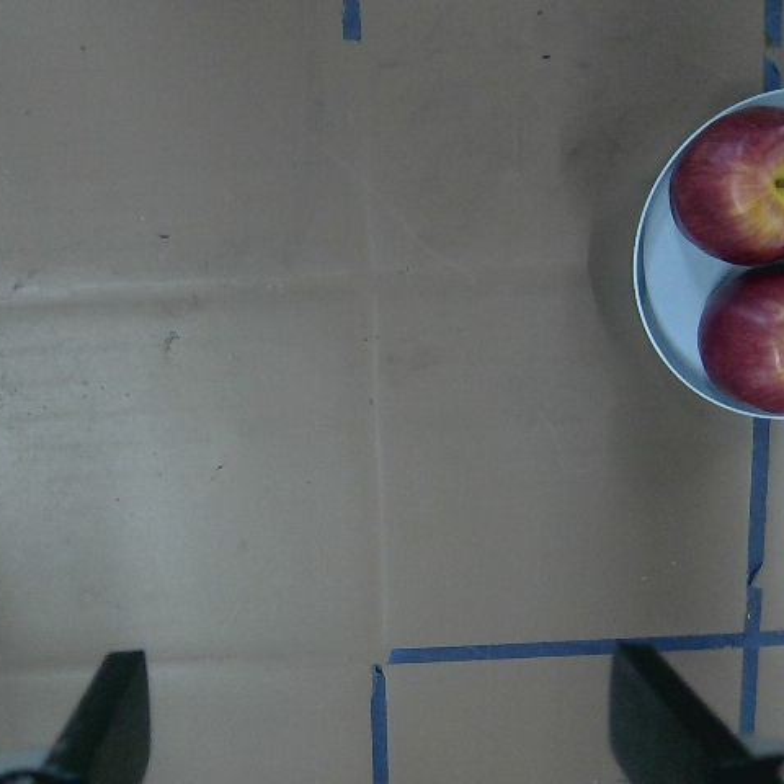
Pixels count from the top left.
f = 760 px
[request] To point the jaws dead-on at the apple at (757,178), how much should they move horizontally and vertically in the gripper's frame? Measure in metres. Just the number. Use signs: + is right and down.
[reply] 0.199, -0.140
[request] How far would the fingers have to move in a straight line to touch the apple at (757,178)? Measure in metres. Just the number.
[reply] 0.330
